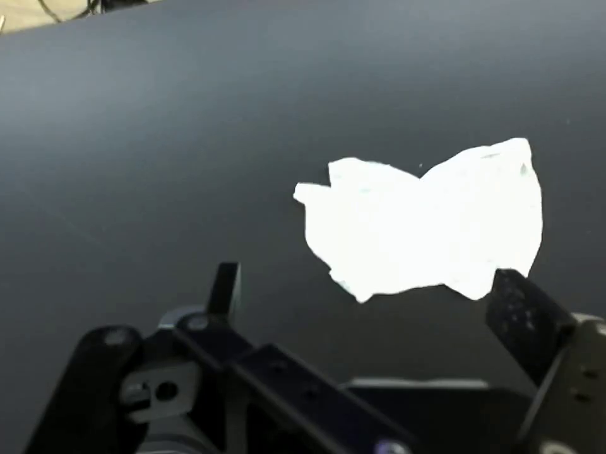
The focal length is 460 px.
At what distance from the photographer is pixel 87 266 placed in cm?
53.3

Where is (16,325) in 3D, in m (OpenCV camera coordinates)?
(-0.354, 0.122, 0.556)

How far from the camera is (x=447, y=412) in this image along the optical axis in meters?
0.090

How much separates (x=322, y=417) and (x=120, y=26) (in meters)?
0.510

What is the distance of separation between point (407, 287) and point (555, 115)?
225 millimetres

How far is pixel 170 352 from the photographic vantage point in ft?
0.360

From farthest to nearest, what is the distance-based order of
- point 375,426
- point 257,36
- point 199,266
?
point 199,266 → point 257,36 → point 375,426

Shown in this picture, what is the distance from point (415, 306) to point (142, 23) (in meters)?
0.420

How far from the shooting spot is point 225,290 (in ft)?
0.439

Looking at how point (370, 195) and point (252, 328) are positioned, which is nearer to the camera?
point (370, 195)

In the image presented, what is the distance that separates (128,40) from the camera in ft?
1.583

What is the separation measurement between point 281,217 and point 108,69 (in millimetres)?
245

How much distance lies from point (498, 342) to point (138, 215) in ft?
1.388

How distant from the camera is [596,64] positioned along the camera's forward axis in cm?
45.9

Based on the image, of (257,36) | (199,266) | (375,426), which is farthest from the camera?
(199,266)

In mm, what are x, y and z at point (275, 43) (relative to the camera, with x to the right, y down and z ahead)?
(-29, -188, 473)

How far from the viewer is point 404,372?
0.532m

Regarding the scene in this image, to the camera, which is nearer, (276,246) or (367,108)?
(367,108)

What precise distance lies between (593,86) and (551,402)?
475mm

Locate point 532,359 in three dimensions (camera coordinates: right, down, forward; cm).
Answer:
(6.5, 3.8, 13.6)

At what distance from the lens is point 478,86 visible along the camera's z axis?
18.42 inches

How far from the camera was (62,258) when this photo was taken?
0.533 metres
